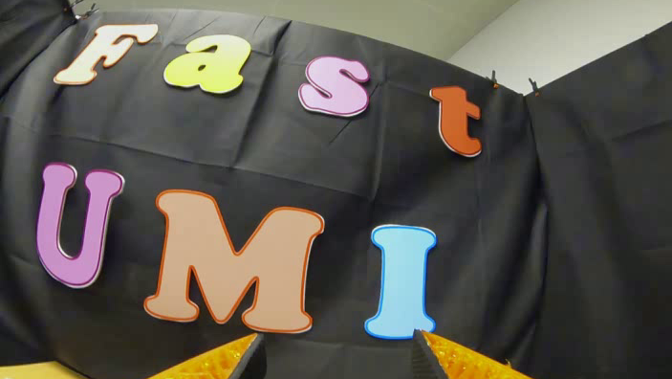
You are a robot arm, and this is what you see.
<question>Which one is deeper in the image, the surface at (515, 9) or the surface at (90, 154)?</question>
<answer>It's the surface at (515, 9).</answer>
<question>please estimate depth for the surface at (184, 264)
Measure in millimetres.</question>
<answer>Estimated at 548 millimetres.</answer>
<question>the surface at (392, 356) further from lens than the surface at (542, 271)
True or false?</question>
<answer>False</answer>
